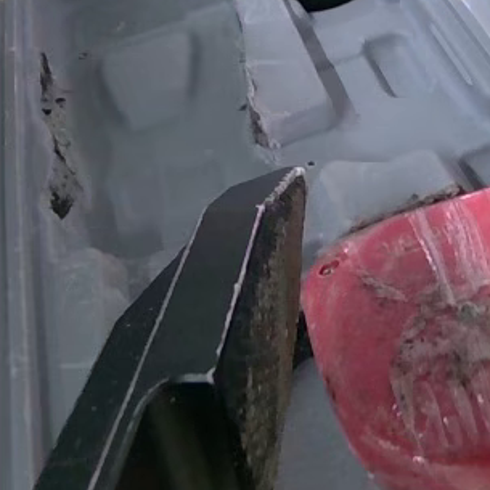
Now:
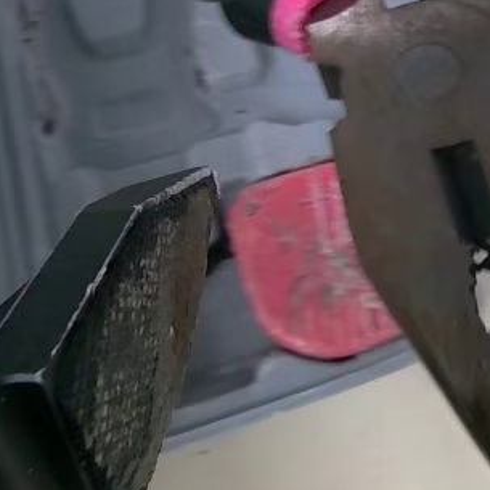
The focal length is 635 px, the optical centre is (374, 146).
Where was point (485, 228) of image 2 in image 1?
moved
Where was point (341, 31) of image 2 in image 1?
moved
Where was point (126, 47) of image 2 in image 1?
[163, 108]
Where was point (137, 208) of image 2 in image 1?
on the gripper
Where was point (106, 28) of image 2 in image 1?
[142, 91]
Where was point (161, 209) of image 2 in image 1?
on the gripper
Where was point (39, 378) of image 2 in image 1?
on the gripper
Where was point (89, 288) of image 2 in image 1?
on the gripper
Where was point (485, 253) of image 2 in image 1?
on the gripper
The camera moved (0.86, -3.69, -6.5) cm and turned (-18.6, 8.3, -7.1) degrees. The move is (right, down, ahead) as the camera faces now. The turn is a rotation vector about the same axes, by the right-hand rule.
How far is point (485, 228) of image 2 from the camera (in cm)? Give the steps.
Same point in image 1: it moved, so can't triangulate
Estimated depth ≈ 8.3 cm
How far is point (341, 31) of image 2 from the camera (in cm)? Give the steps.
Same point in image 1: it moved, so can't triangulate
Estimated depth ≈ 8.9 cm
